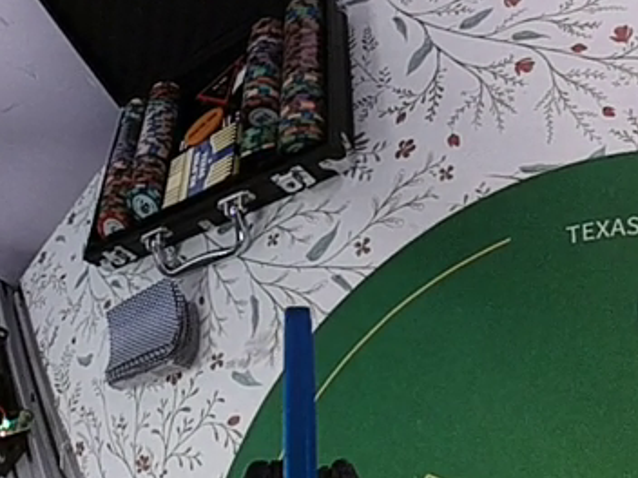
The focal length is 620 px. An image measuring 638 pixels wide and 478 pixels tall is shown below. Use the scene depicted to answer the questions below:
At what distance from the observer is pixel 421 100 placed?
1.483 ft

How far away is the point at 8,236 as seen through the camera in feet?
2.509

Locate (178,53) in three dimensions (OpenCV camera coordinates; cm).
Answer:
(-15.3, -20.1, 63.9)

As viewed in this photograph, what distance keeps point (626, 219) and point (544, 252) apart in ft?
0.165

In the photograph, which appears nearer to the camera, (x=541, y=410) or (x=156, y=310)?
(x=541, y=410)

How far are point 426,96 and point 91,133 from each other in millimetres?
495

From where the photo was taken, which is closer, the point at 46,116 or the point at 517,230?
the point at 517,230

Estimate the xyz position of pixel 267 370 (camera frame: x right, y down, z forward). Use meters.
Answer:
(-0.035, 0.091, 0.420)

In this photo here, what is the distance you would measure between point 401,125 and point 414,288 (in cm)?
13.8

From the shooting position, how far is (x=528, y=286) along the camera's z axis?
33.2 centimetres

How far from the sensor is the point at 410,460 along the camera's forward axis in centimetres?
32.6

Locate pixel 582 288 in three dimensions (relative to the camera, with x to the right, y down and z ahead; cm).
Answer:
(14.1, 2.9, 31.1)

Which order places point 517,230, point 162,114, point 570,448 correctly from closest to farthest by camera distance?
point 570,448 < point 517,230 < point 162,114

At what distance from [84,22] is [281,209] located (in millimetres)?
346

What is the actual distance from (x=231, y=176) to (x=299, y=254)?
90 millimetres

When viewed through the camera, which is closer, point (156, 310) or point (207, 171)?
point (156, 310)

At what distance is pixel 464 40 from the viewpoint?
0.452 meters

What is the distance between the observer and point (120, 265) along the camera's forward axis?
0.583m

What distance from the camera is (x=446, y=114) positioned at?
1.413 feet

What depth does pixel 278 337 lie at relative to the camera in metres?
0.428

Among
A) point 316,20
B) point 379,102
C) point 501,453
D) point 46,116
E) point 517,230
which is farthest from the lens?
point 46,116

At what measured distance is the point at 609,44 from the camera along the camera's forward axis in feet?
1.205

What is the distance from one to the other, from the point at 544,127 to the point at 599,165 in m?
0.052
